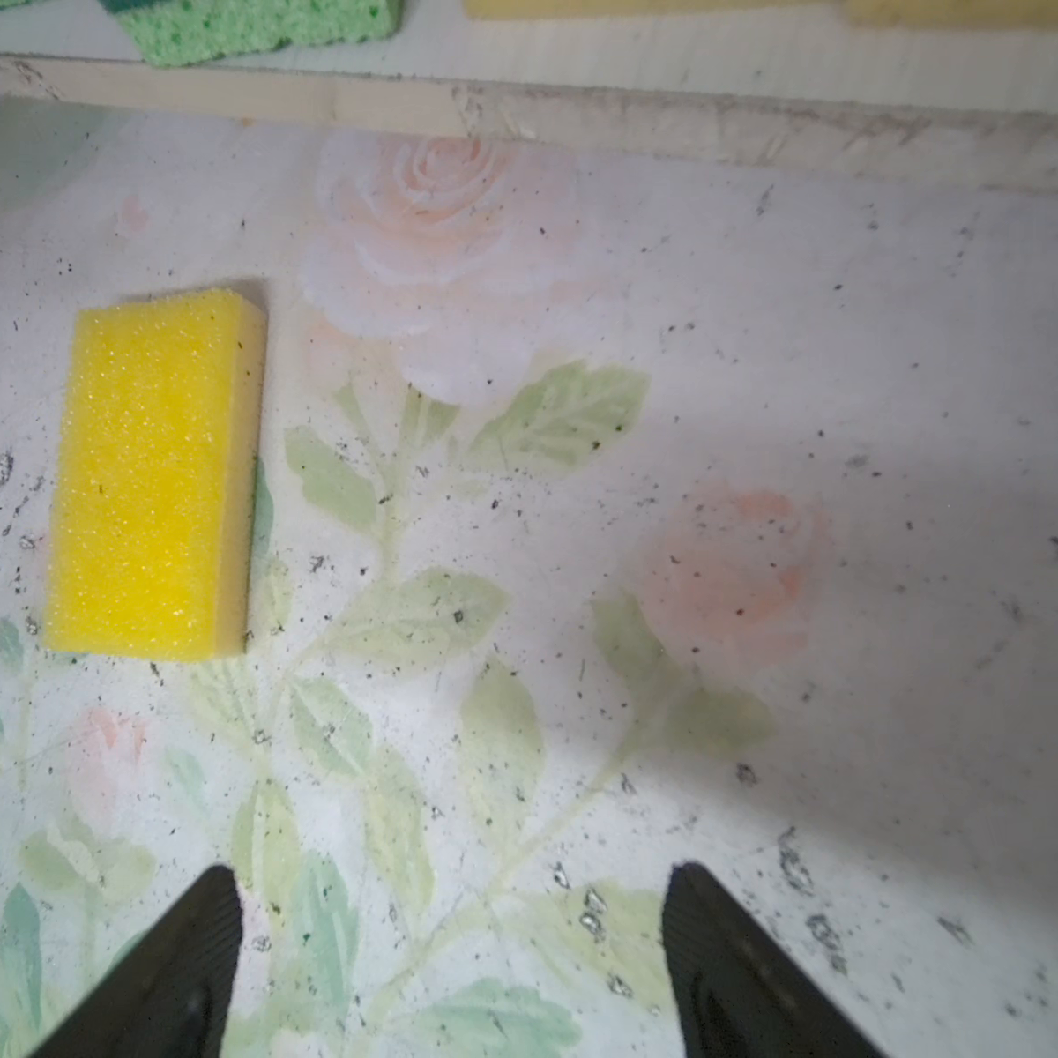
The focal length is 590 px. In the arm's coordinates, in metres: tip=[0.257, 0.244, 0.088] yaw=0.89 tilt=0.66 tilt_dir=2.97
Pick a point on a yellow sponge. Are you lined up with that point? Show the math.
Yellow sponge: at (166, 361)
Going straight down, the gripper lands at: (545, 776)
Offset right in the picture ≈ -0.121 m
Offset up in the picture ≈ 0.123 m
Picture right, in the arm's axes = (cos(yaw), sin(yaw)) = (cos(0.89), sin(0.89)) = (0.629, 0.777)
Picture up, in the arm's axes = (-sin(yaw), cos(yaw)) = (-0.777, 0.629)
Move = offset right × picture right + offset up × picture up = -0.121 × (0.629, 0.777) + 0.123 × (-0.777, 0.629) = (-0.172, -0.017) m
Goal = tip + move = (0.257, 0.244) + (-0.172, -0.017) = (0.085, 0.227) m
Length of the move = √((-0.172)² + (-0.017)²) = 0.173 m
Lined up (within 0.02 m)? 0.173 ≥ 0.02, so no
